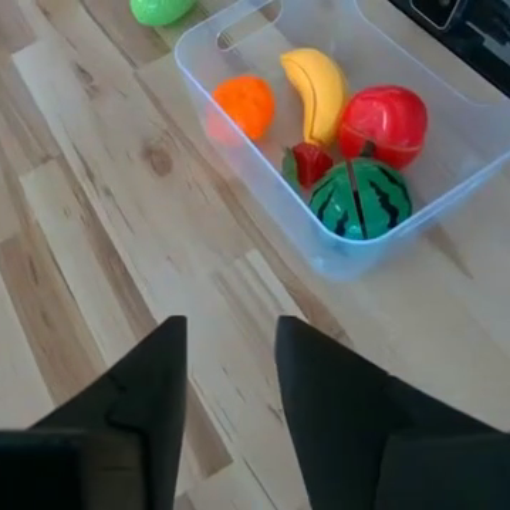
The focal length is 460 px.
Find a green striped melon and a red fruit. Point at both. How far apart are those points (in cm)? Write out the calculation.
Green striped melon: at (360, 210), depth ≈ 27.6 cm
Red fruit: at (385, 112), depth ≈ 29.9 cm
Difference across the image ≈ 7.1 cm
Depth difference = 29.9 - 27.6 = 2.3 cm
Straight-line distance = sqrt(difference across the image^2 + depth difference^2) = sqrt(7.1^2 + 2.3^2) = 7.5 cm
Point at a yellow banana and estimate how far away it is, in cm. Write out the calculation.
Location: (316, 76)
Edges: (303, 100), (346, 86)
Size in pixels = sqrt((346 - 303)^2 + (100 - 86)^2) = 45 px
Real size ≈ 3.1 cm
Depth = focal length * real size / size in pixels = 460 * 3.1 / 45 = 31.7 cm
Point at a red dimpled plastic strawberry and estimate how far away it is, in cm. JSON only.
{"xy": [306, 161], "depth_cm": 32.1}
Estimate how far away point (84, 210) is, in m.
0.364
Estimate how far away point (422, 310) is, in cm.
29.7
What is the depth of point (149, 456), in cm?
6.2
